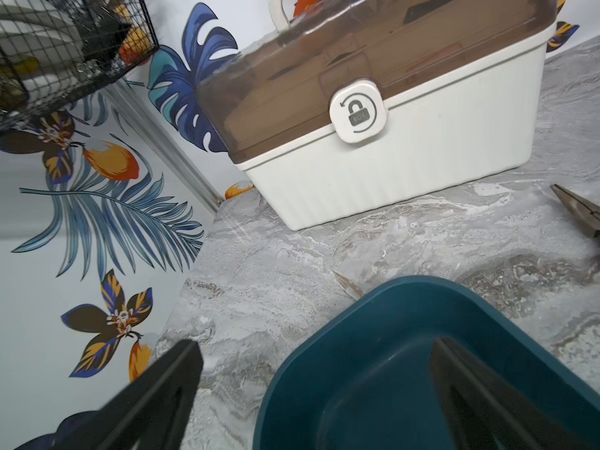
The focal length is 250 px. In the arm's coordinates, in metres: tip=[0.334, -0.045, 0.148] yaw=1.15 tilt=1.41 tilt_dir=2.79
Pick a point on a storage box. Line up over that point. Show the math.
Storage box: at (449, 58)
Going straight down, the gripper lands at: (399, 448)
Offset right in the picture ≈ 0.130 m
Offset up in the picture ≈ 0.195 m
Picture right, in the arm's axes = (cos(yaw), sin(yaw)) = (cos(1.15), sin(1.15)) = (0.408, 0.913)
Picture up, in the arm's axes = (-sin(yaw), cos(yaw)) = (-0.913, 0.408)
Move = offset right * picture right + offset up * picture up = 0.130 * (0.408, 0.913) + 0.195 * (-0.913, 0.408) = (-0.125, 0.198) m
Goal = tip + move = (0.334, -0.045) + (-0.125, 0.198) = (0.209, 0.153) m
Distance to move = sqrt((-0.125)^2 + 0.198^2) = 0.234 m
Lined up already (within 0.02 m)? 0.234 >= 0.02, so no
